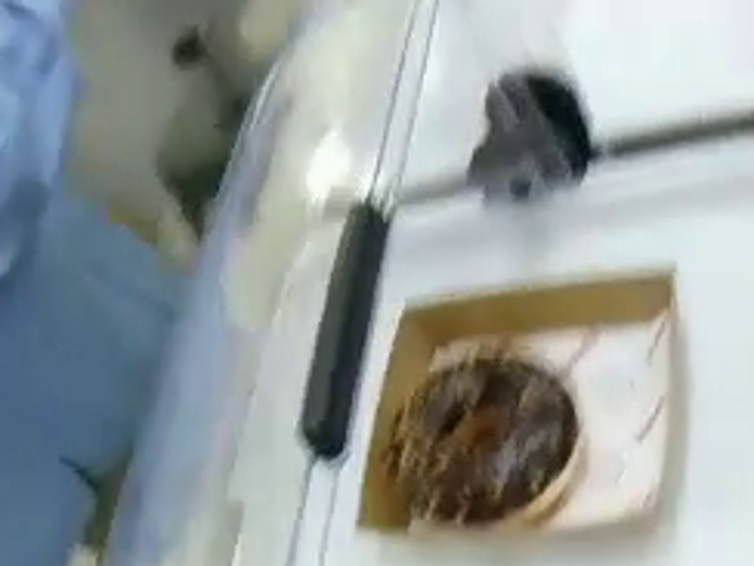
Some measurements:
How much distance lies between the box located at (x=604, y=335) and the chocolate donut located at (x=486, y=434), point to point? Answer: about 0.084 meters
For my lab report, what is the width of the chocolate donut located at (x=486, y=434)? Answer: about 0.090 meters
